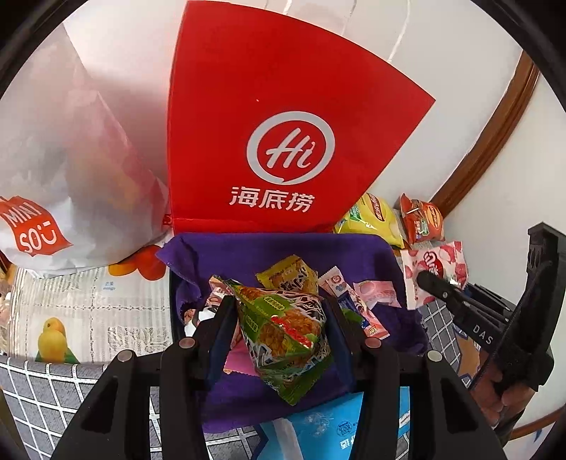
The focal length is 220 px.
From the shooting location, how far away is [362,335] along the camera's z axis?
0.079m

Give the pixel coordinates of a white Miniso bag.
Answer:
(53, 177)

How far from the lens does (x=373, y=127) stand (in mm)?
170

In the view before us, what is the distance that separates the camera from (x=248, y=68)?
113 millimetres

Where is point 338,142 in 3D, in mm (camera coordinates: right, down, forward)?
(56, -98, 183)

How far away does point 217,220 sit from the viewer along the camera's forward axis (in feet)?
0.814

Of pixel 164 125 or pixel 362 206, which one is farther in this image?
pixel 362 206

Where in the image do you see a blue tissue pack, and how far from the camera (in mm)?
(329,425), 141 mm

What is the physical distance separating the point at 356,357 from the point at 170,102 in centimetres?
18.8

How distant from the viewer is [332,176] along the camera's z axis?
0.222m

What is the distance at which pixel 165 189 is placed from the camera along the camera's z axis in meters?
0.265

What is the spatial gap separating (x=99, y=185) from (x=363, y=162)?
0.839 feet

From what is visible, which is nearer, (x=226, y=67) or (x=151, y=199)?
(x=226, y=67)

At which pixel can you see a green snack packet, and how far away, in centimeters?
[283, 329], 9.1 centimeters

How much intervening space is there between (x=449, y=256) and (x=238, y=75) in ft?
0.803

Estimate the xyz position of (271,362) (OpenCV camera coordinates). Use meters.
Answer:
(-0.003, 0.055, 0.093)

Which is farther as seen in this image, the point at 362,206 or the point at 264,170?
the point at 362,206

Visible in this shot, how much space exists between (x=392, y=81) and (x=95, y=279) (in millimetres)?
374

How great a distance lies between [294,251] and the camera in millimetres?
304

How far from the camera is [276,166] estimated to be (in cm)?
19.9
